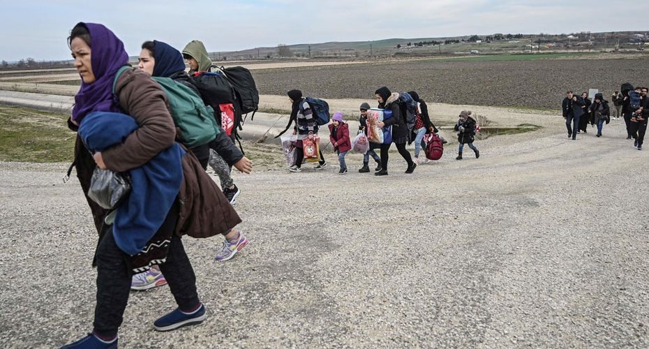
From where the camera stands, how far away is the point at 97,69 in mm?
2672

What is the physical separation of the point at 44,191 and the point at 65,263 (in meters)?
4.07

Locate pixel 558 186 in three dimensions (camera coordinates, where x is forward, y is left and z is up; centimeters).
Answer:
(798, -371, -19)

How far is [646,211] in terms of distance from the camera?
6.51 metres

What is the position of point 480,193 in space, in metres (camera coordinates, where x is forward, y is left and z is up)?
(7.42, -2.30, -0.28)

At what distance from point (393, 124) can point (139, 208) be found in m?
7.06

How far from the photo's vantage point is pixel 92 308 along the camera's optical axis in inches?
145

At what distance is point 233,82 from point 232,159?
203cm

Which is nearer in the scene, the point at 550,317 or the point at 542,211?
the point at 550,317

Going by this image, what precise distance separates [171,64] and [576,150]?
37.5ft

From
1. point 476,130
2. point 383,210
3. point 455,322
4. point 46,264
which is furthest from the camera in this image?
point 476,130

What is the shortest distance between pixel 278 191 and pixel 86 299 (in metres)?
4.06

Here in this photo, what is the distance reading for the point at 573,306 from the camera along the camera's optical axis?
380cm

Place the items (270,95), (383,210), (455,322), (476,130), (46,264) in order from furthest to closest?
(270,95)
(476,130)
(383,210)
(46,264)
(455,322)

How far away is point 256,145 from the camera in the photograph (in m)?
15.3

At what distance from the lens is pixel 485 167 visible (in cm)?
1020

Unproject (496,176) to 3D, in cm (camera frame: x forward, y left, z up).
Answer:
(902, -308, -3)

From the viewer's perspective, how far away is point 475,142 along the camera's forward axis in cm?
1476

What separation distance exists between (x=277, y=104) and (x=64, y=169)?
55.3ft

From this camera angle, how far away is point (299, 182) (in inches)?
344

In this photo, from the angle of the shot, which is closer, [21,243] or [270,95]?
[21,243]

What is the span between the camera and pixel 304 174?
1006cm

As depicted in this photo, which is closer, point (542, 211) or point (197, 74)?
point (197, 74)
